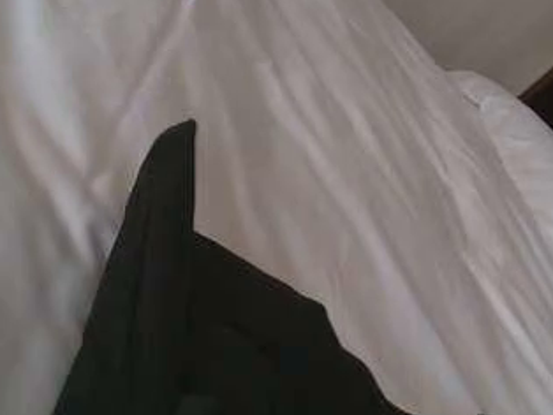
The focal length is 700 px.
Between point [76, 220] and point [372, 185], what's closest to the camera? point [76, 220]
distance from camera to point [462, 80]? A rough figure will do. approx. 166 cm
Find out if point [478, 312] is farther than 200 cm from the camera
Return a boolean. false
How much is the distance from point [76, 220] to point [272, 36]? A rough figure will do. approx. 43 cm
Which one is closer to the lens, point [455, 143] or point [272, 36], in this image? point [272, 36]
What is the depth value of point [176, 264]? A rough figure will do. approx. 31 cm
